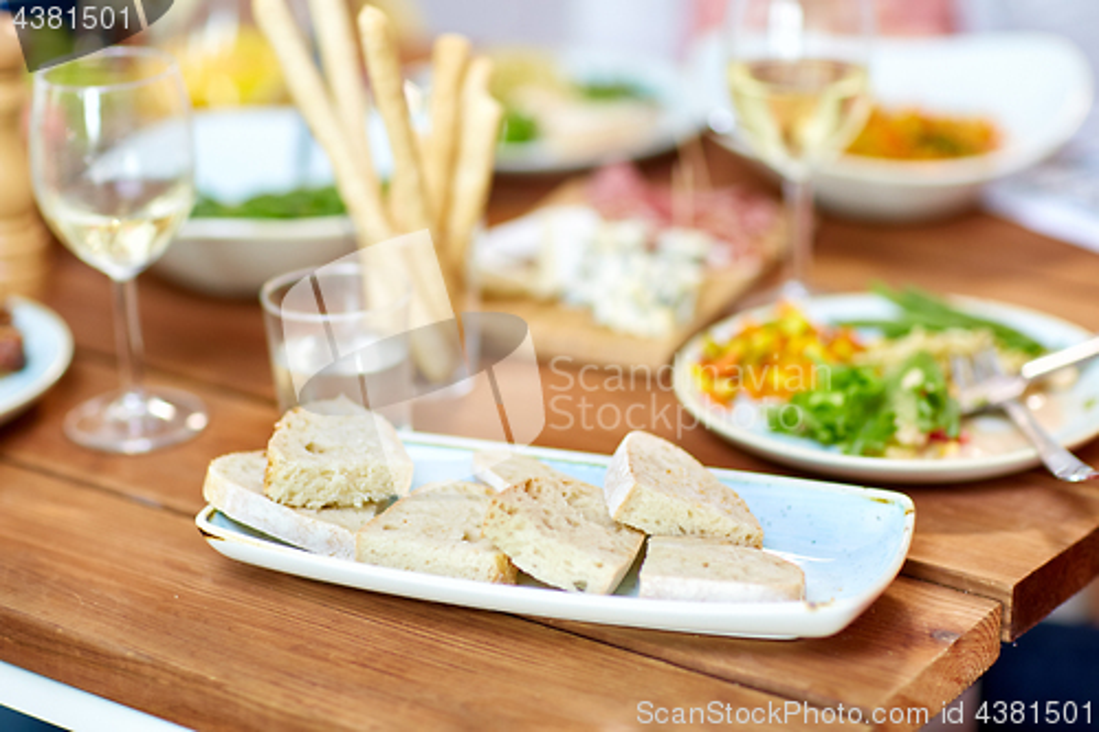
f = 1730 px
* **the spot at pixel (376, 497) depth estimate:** 813 millimeters
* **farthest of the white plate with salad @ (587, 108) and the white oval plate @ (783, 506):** the white plate with salad
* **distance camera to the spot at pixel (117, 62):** 929 millimeters
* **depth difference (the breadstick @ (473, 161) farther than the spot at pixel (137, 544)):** 140 millimeters
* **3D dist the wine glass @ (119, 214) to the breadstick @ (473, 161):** 203 millimeters
